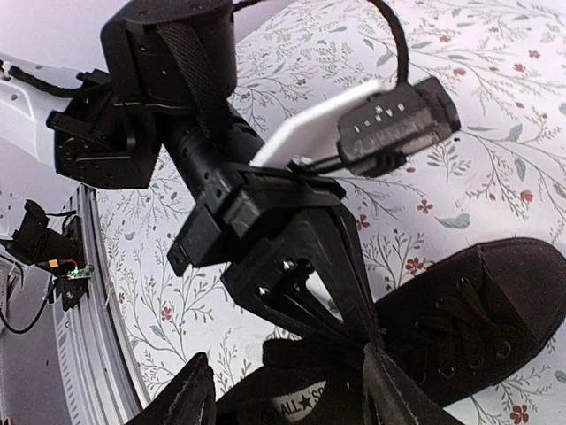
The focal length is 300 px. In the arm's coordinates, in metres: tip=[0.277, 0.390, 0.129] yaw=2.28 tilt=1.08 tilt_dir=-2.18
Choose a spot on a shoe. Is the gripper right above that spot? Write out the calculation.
Shoe: pixel (472, 319)
Where the gripper would land: (362, 371)
Offset right in the image ~ 0.074 m
Offset up in the image ~ 0.016 m
Image right, in the arm's axes = (cos(yaw), sin(yaw)) = (cos(2.28), sin(2.28)) = (-0.651, 0.759)
Image up, in the arm's axes = (-sin(yaw), cos(yaw)) = (-0.759, -0.651)
Move = offset right * image right + offset up * image up = 0.074 * (-0.651, 0.759) + 0.016 * (-0.759, -0.651) = (-0.060, 0.046) m
New position = tip + move = (0.277, 0.390) + (-0.060, 0.046) = (0.217, 0.436) m
Length of the move = sqrt((-0.060)**2 + 0.046**2) = 0.076 m
Lined up (within 0.02 m)? 0.076 >= 0.02, so no
